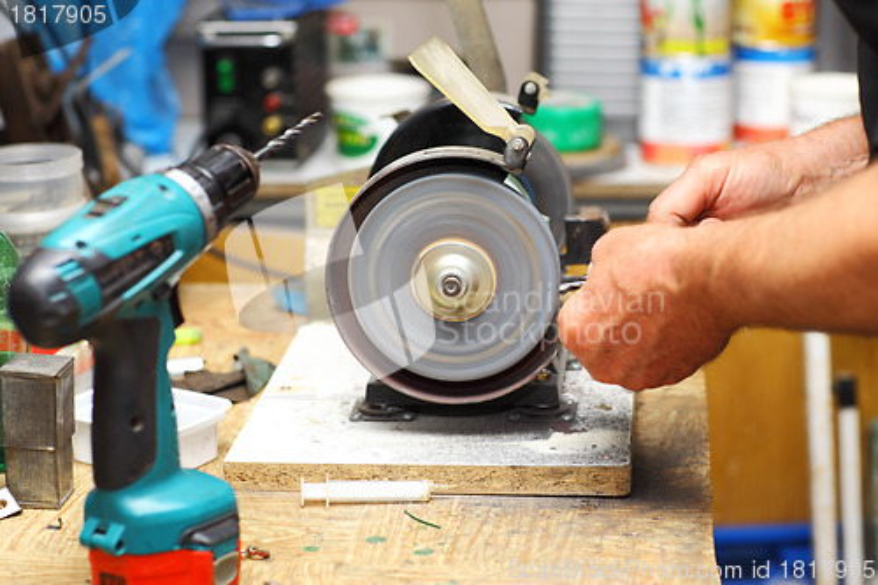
(1) What depth would a depth sensor at the camera report for the drill bit at pixel (287, 136)? Use m. Format: JSON
Solution: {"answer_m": 1.21}
(2) Guess how far the plastic container at pixel (188, 426) is from the lens. Use m. Format: JSON
Solution: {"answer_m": 1.34}
(3) Now find how far the spot at pixel (183, 215) is from the plastic container at pixel (188, 426). Use m. Format: JSON
Solution: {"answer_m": 0.26}
(4) What's the camera depth reading for the white plastic rod at pixel (366, 492)? Use m. Format: JSON
Solution: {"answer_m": 1.30}
(5) Who's closer to the camera, the spot at pixel (183, 215) or the spot at pixel (283, 399)? Format: JSON
Solution: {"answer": "spot at pixel (183, 215)"}
(6) Is the green object on shelf at pixel (569, 122) located more distant from the camera compared to the bench grinder at pixel (453, 246)? Format: JSON
Solution: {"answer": true}
